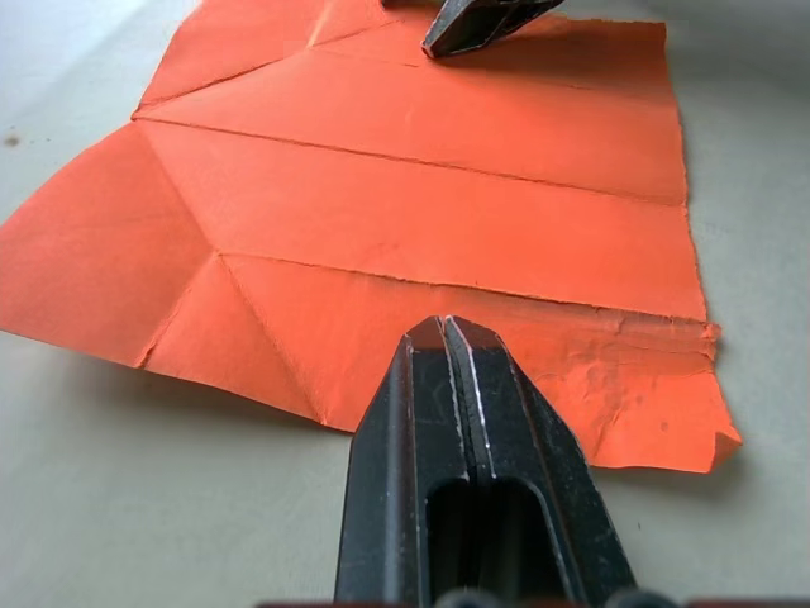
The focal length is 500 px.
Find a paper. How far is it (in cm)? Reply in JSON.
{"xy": [419, 190], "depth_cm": 12.3}
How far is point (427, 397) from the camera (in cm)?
6.5
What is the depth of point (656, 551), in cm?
8.2
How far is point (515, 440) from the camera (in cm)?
6.1
